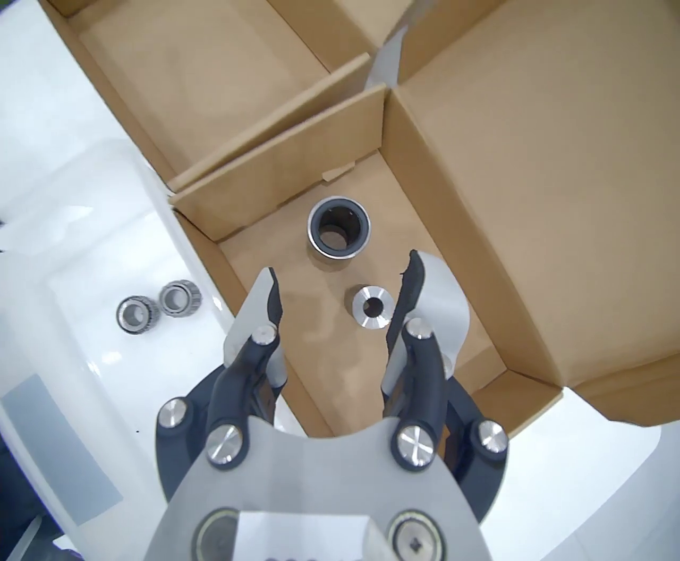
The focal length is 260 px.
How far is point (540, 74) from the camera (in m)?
0.159
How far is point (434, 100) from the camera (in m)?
0.193
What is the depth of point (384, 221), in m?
0.267
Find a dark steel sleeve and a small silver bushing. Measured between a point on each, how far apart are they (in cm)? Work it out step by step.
Dark steel sleeve: pixel (338, 226), depth ≈ 24.3 cm
Small silver bushing: pixel (375, 307), depth ≈ 22.2 cm
Gap across the image ≈ 8.1 cm
Depth gap = 24.3 - 22.2 = 2.1 cm
Distance = sqrt(gap across the image^2 + depth gap^2) = sqrt(8.1^2 + 2.1^2) = 8.4 cm
